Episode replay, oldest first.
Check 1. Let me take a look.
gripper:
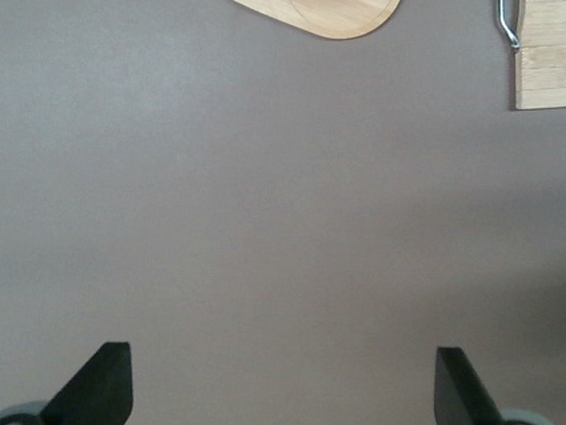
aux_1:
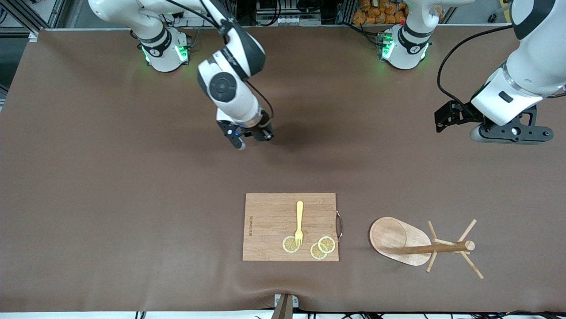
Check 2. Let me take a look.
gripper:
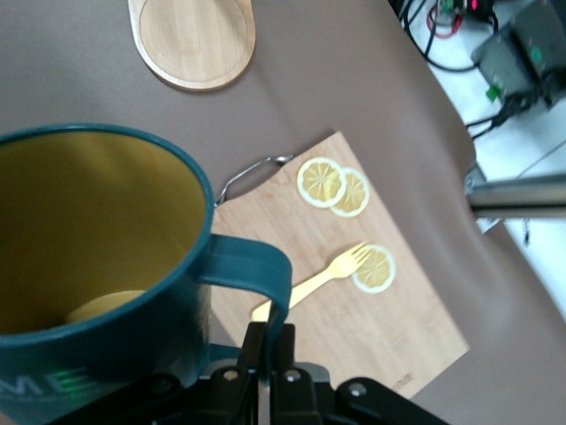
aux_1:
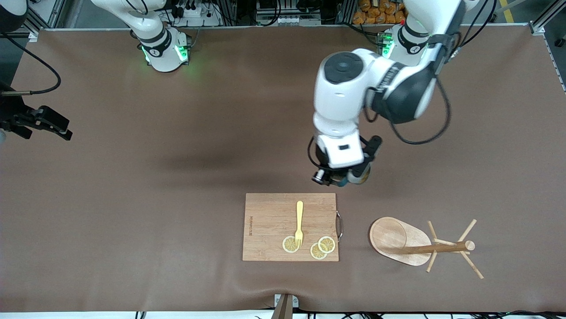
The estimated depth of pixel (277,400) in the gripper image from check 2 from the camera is 11 centimetres.
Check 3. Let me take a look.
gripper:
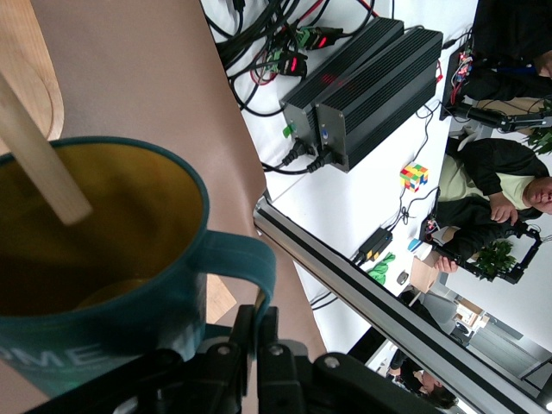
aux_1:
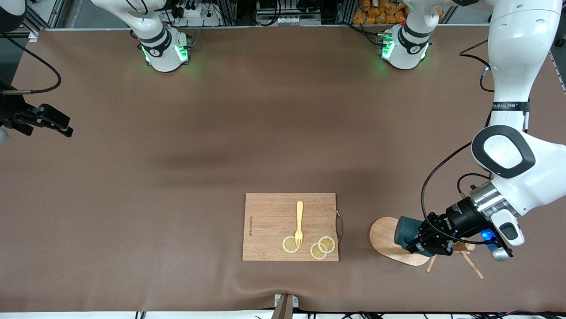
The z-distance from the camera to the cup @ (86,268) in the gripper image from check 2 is 17 centimetres.
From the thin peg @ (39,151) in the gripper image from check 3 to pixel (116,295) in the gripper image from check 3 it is 9 centimetres.
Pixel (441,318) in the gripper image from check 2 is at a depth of 50 centimetres.
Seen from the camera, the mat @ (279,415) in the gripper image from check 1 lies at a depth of 64 centimetres.
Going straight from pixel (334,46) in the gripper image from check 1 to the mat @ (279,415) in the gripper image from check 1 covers 44 centimetres.
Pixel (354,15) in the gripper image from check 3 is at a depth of 55 centimetres.
